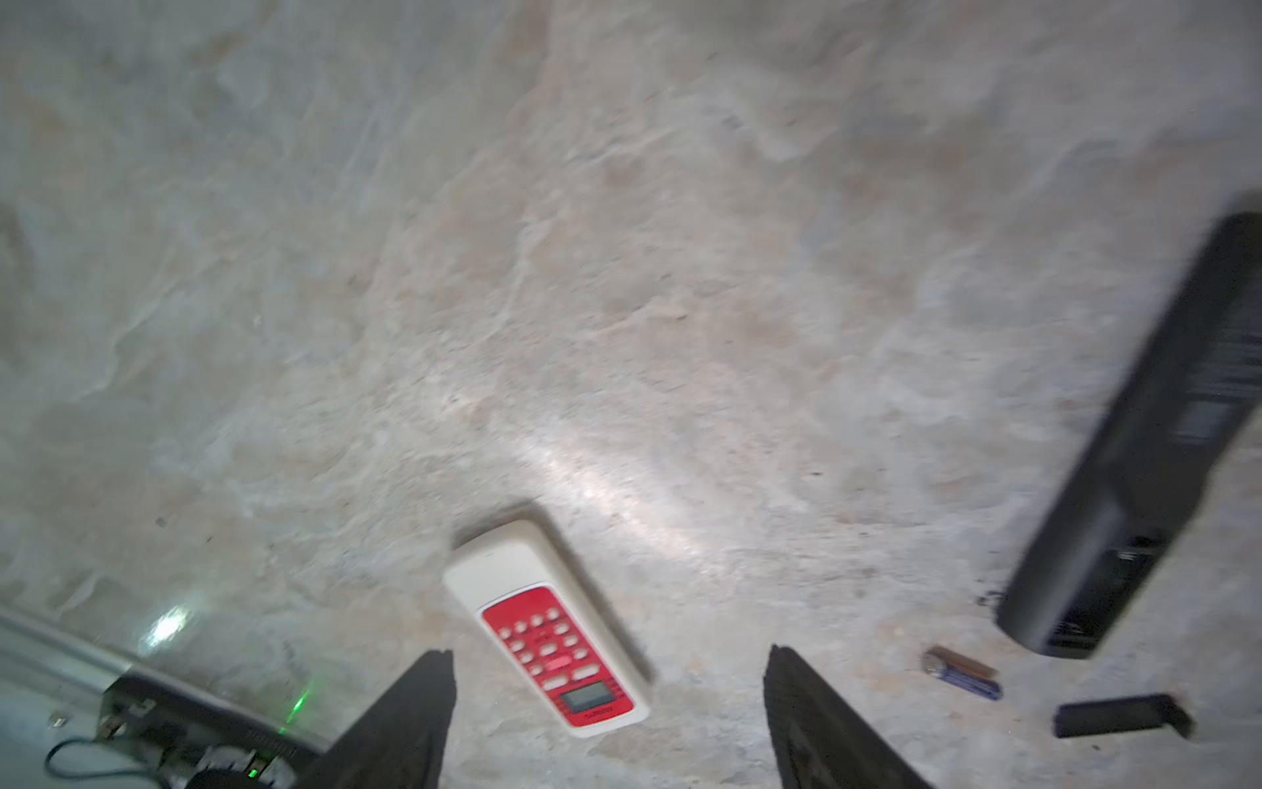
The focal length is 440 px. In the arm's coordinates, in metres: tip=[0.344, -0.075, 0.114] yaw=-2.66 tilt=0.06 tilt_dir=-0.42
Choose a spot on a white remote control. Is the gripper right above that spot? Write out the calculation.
White remote control: pixel (506, 576)
Spot straight below the gripper: (614, 434)
Offset right in the image ≈ -0.051 m
Offset up in the image ≈ -0.066 m
Image right, in the arm's axes = (cos(yaw), sin(yaw)) = (cos(-2.66), sin(-2.66)) = (-0.886, -0.463)
Image up, in the arm's axes = (-sin(yaw), cos(yaw)) = (0.463, -0.886)
Move = offset right · image right + offset up · image up = -0.051 · (-0.886, -0.463) + (-0.066) · (0.463, -0.886) = (0.015, 0.082) m
Target = tip + move = (0.344, -0.075) + (0.015, 0.082) = (0.359, 0.007) m
Distance to move = √(0.015² + 0.082²) = 0.083 m
Lined up (within 0.02 m)? 0.083 ≥ 0.02, so no
